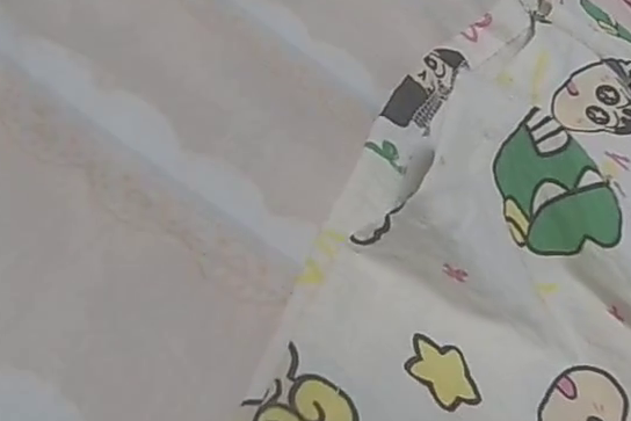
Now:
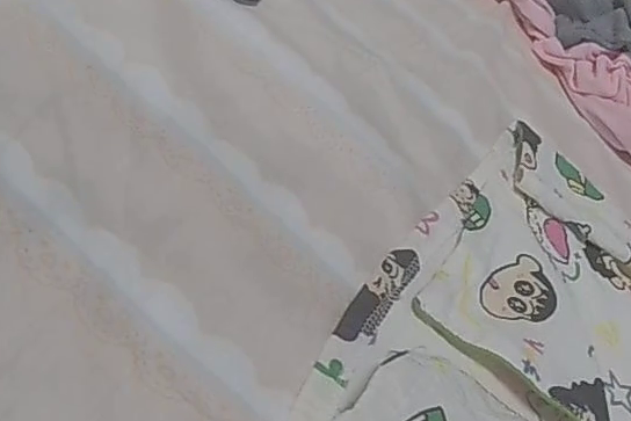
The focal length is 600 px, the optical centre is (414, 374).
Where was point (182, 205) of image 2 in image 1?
[146, 12]
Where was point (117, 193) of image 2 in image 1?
[60, 1]
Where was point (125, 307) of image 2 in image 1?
[74, 120]
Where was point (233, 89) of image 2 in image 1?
out of view
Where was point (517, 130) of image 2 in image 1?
out of view
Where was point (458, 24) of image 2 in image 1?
out of view
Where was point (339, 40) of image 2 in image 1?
out of view
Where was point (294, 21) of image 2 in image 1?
out of view
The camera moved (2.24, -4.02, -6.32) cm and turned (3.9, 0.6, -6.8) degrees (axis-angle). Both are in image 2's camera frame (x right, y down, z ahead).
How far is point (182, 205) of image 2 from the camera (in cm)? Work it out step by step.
Match in image 1: (146, 12)
Lens distortion: too large to triangulate
Estimated depth ≈ 22.5 cm
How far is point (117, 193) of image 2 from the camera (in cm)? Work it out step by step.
Match in image 1: (60, 1)
Lens distortion: too large to triangulate
Estimated depth ≈ 21.0 cm
